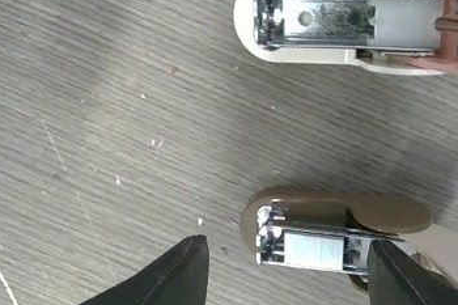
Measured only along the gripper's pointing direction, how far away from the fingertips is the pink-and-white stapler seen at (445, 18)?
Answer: The pink-and-white stapler seen at (445, 18) is 40 millimetres ahead.
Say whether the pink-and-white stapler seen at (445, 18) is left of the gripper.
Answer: No.
